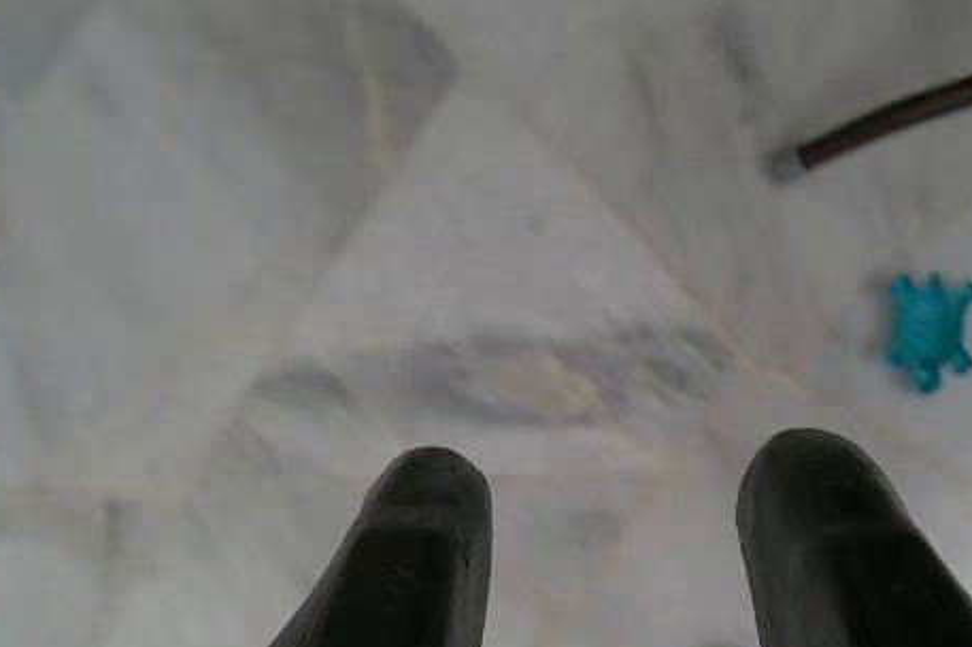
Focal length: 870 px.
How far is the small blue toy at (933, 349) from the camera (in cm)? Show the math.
Actual span ≈ 8.8 cm
Edge pixels: (931, 393), (939, 276)
Span in the image = √((939 - 931)² + (393 - 276)²) = 117 px
Depth = focal length · actual span / span in the image = 870 · 8.8 / 117 = 65.4 cm
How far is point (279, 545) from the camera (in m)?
0.680
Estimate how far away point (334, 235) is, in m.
0.714
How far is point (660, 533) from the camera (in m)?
0.659
